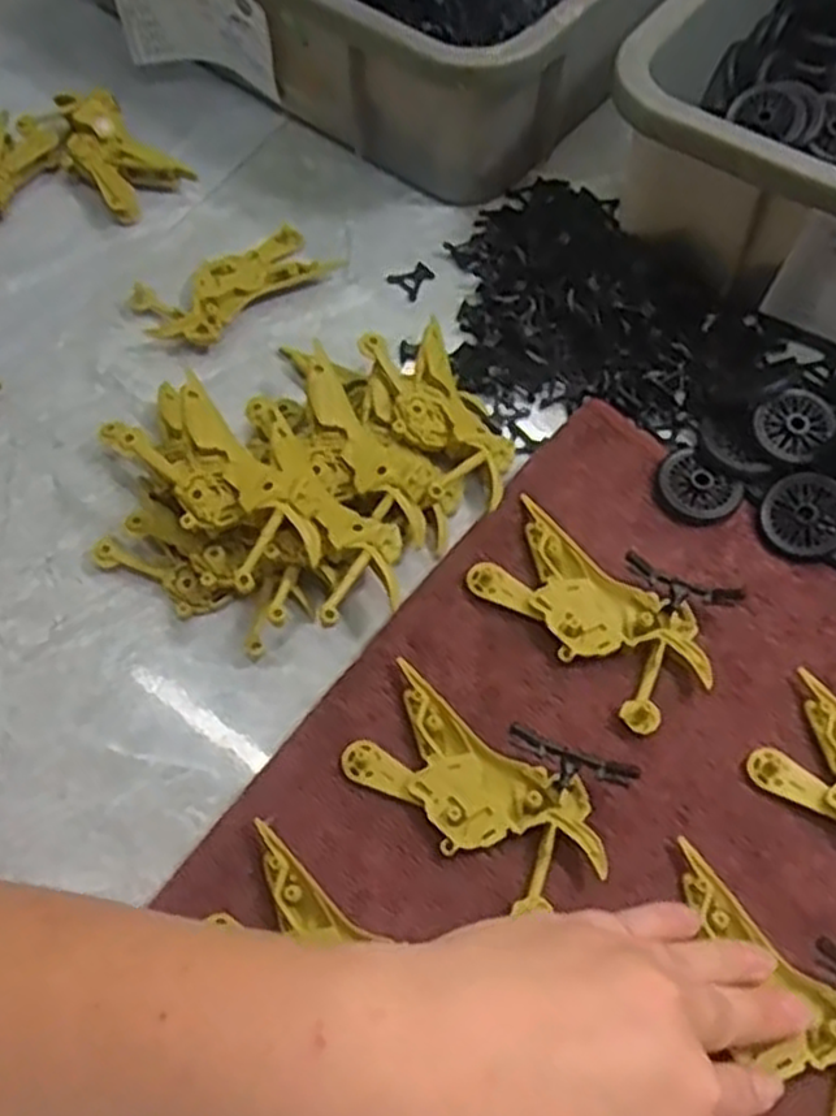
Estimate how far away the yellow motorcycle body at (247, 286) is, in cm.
48.6
